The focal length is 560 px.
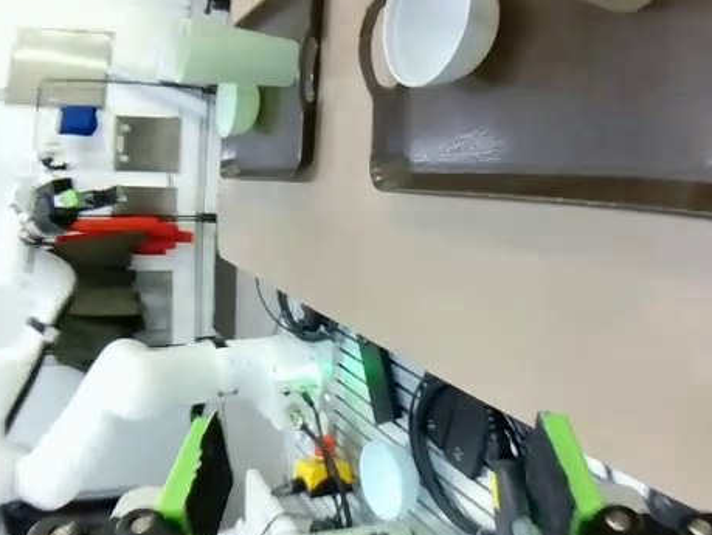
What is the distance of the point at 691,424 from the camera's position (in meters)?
0.27

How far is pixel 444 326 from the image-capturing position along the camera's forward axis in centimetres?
47.1

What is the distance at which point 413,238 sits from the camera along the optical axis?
510 millimetres

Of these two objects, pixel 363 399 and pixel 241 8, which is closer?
pixel 363 399

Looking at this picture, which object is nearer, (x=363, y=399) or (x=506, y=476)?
(x=506, y=476)

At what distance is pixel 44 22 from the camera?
3497 mm

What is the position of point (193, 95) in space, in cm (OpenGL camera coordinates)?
(-126.4, 133.0, -409.8)

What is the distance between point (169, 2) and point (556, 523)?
181.16 inches

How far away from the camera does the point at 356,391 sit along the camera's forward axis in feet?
2.99

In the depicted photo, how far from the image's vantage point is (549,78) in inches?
13.81

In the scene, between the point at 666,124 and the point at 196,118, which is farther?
the point at 196,118

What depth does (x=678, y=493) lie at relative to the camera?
0.27m

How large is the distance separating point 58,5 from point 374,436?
13.672 feet

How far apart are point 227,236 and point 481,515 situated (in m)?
0.69

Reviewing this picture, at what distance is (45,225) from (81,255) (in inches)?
126.69

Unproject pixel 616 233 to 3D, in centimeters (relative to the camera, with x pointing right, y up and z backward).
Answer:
(15.7, 2.1, -31.5)

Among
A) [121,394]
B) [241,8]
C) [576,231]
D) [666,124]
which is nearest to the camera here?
[666,124]

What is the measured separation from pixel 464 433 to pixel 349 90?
423 millimetres

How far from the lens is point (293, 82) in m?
0.74

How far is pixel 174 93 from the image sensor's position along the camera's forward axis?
4.03 meters

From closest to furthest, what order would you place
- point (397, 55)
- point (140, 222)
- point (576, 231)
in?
point (576, 231)
point (397, 55)
point (140, 222)

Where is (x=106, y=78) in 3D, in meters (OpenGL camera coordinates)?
(-1.876, 1.417, -3.777)

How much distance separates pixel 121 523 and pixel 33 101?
437.3 centimetres
